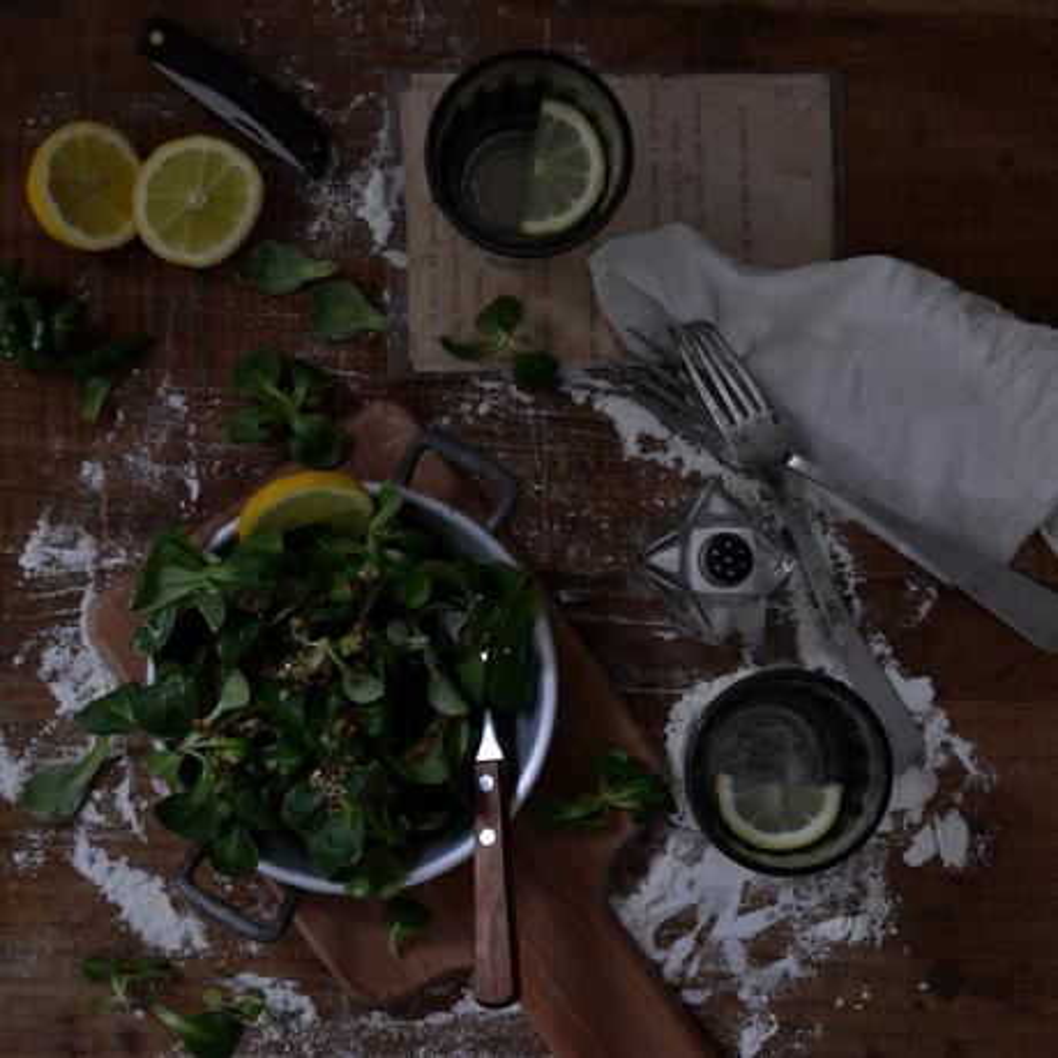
gripper opening for the glass of water @ (529, 155) = 3.4in
the lemon half with pith @ (197, 201) / the glass of water @ (529, 155) distance = 5.6in
the lemon slice @ (563, 171) measured length = 2.1in
the lemon half with pith @ (197, 201) grasp width = 2.2in
the glass of water @ (529, 155) depth (from camera) = 37.6in
